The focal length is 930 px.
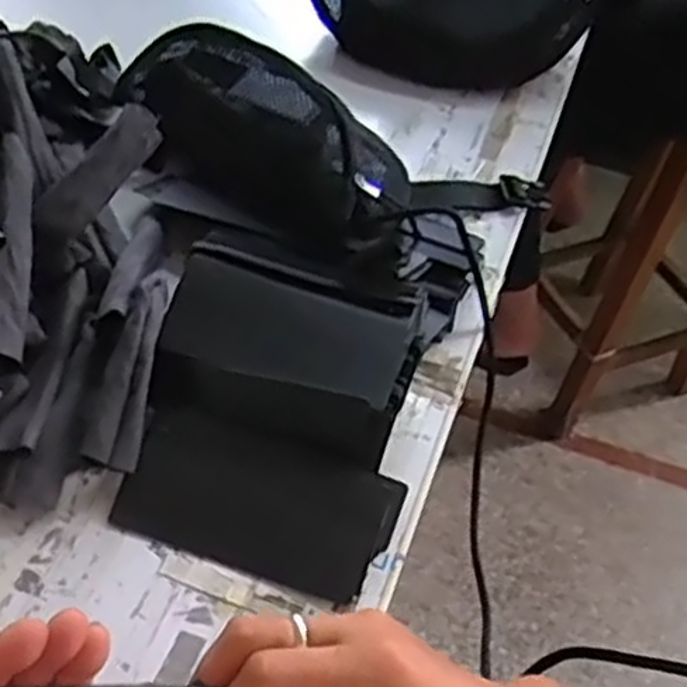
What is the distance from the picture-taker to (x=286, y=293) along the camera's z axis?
2.024ft

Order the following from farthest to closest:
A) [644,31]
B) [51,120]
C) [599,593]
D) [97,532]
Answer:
1. [599,593]
2. [644,31]
3. [51,120]
4. [97,532]

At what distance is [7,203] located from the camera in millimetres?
571

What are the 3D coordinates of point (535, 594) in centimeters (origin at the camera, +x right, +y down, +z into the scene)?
(28.1, 37.6, 140.6)

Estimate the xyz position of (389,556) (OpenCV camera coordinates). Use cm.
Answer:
(2.6, 12.8, 55.6)

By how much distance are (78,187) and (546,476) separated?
1.149m

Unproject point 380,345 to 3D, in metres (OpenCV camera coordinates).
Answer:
(0.022, 0.003, 0.605)

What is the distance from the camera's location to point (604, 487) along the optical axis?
5.215 ft

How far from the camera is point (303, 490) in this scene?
55.9 centimetres

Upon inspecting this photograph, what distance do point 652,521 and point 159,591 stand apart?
120.2 cm

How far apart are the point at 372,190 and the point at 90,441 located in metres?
0.264

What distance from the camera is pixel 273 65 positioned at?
2.357ft

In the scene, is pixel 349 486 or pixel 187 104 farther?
pixel 187 104

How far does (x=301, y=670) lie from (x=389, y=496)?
25.1 cm

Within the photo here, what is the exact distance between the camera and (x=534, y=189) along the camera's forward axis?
79.2cm

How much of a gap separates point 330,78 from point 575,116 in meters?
0.424

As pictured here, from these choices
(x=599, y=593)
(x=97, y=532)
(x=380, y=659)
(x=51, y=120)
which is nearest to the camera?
(x=380, y=659)

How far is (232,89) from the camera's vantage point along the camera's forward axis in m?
0.753

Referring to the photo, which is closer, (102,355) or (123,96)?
(102,355)

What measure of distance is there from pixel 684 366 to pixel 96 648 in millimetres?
1590

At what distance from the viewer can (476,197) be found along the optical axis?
2.565ft

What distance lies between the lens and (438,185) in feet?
2.549

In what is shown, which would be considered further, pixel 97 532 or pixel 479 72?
pixel 479 72
